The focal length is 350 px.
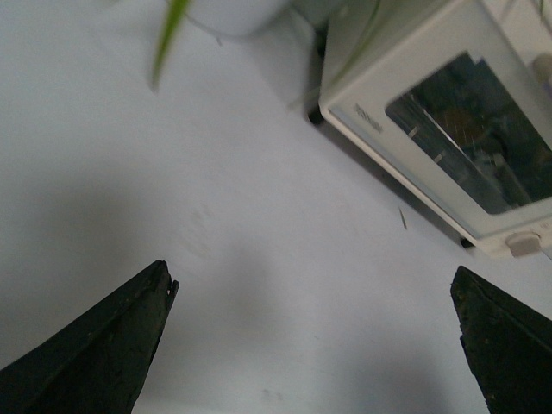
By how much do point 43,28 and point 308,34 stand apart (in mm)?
334

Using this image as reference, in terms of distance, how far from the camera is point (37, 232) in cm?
16.0

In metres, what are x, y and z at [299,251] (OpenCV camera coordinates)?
(0.019, 0.031, 0.272)

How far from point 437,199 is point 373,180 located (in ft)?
0.25

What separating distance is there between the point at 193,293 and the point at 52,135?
0.380 feet

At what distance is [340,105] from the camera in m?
0.32

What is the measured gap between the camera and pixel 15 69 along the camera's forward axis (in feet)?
0.61

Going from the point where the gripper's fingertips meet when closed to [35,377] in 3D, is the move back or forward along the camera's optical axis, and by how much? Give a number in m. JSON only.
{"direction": "back", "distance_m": 0.043}

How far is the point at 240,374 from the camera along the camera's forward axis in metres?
0.20

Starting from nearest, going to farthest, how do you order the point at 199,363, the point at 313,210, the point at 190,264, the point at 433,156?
the point at 199,363 → the point at 190,264 → the point at 313,210 → the point at 433,156

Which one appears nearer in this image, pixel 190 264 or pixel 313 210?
pixel 190 264

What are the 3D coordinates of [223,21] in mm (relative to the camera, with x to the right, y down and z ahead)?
(-46, -171, 306)

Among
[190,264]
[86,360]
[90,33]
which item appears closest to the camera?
[86,360]

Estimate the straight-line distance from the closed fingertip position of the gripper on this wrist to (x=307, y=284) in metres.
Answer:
0.17

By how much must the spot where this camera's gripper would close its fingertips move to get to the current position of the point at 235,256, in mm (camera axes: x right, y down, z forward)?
(-37, 11, 128)

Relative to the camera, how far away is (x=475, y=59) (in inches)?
10.29

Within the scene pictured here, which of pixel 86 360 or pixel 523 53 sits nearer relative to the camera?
pixel 86 360

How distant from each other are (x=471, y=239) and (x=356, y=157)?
191 millimetres

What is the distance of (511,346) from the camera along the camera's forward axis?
3.01 inches

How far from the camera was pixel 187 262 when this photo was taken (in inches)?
8.07

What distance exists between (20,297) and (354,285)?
235mm

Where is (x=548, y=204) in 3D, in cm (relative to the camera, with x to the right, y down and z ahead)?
(30.3, -0.8, 37.8)

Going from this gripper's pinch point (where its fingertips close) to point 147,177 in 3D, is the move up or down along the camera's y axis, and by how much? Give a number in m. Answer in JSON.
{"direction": "up", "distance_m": 0.040}

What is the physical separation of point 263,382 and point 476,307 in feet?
0.50

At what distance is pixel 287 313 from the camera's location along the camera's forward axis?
23.9 cm

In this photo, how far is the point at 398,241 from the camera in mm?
379

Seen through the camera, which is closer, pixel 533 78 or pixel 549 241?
pixel 533 78
